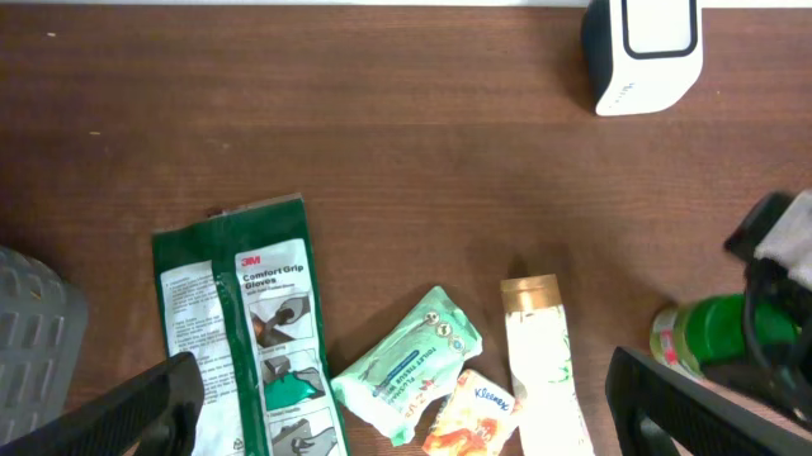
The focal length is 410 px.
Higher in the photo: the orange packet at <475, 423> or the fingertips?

the fingertips

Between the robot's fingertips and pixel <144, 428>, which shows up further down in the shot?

pixel <144, 428>

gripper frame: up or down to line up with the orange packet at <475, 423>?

down

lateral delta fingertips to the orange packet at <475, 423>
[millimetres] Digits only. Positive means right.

+54

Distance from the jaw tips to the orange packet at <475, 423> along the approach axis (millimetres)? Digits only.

153

